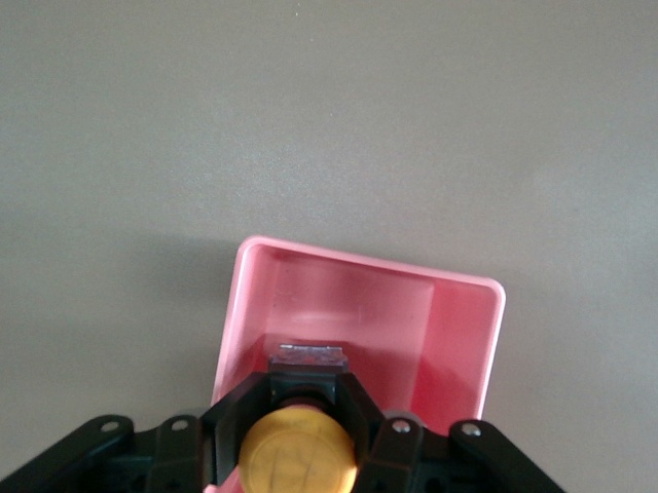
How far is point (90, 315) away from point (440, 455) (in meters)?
0.21

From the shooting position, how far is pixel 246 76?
22.2 cm

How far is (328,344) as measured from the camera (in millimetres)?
228

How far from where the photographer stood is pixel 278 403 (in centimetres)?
13.9

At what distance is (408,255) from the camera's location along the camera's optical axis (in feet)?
0.75

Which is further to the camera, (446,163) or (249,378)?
(446,163)

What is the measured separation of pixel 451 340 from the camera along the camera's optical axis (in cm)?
20.2

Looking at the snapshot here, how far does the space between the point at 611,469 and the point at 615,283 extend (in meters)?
0.11

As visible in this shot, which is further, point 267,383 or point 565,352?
point 565,352

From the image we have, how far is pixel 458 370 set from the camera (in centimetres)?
19.1

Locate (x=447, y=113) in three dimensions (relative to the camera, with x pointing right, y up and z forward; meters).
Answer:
(0.066, 0.076, 0.224)

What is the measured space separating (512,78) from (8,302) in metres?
0.32

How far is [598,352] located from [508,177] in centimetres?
11.8

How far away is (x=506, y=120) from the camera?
0.738ft

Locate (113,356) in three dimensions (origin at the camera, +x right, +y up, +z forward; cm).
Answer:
(-12.7, -6.3, 23.0)

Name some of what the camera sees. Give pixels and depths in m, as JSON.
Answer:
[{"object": "yellow button", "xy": [299, 451], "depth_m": 0.117}]

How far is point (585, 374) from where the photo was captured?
234 mm

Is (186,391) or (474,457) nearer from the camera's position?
(474,457)
